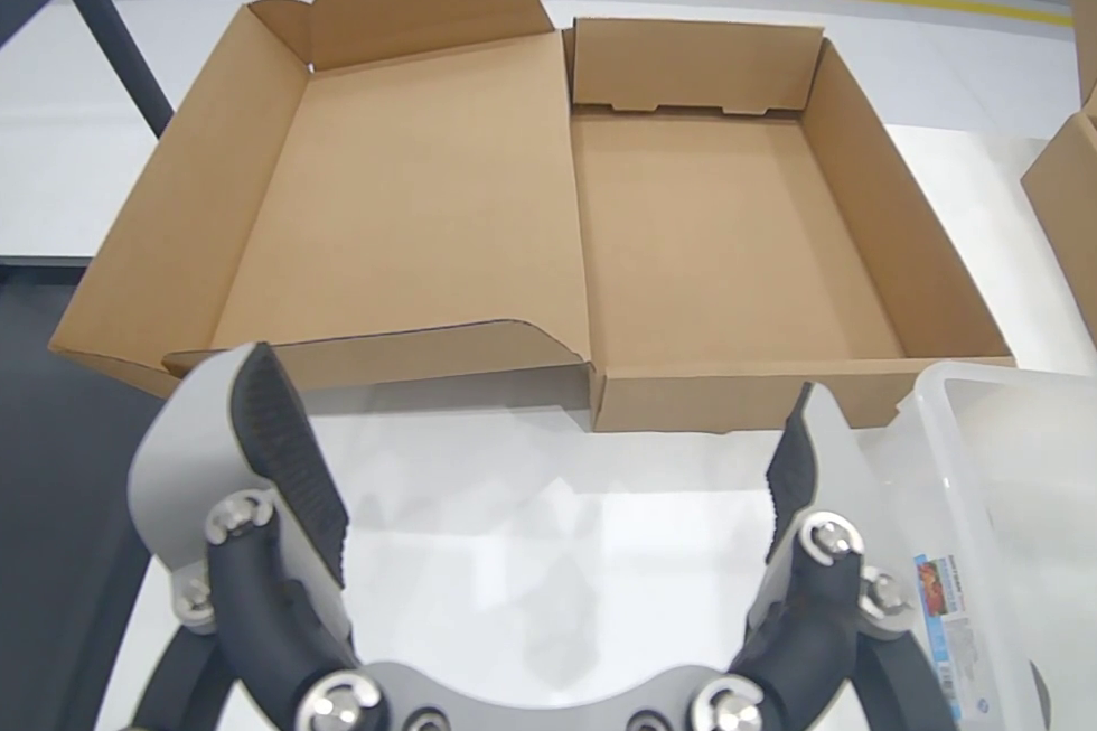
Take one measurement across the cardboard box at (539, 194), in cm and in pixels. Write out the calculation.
True size ≈ 46.0 cm
Edges: (149, 162), (940, 227)
Apparent size = √((940 - 149)² + (227 - 162)²) = 794 px
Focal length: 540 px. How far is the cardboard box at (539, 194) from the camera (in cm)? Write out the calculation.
Depth = focal length × true size / apparent size = 540 × 46.0 / 794 = 31.3 cm
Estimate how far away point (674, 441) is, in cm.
30.1
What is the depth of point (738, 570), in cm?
26.5
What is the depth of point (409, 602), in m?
0.257
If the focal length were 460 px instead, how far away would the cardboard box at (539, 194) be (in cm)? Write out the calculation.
Depth = focal length × true size / apparent size = 460 × 46.0 / 794 = 26.6 cm
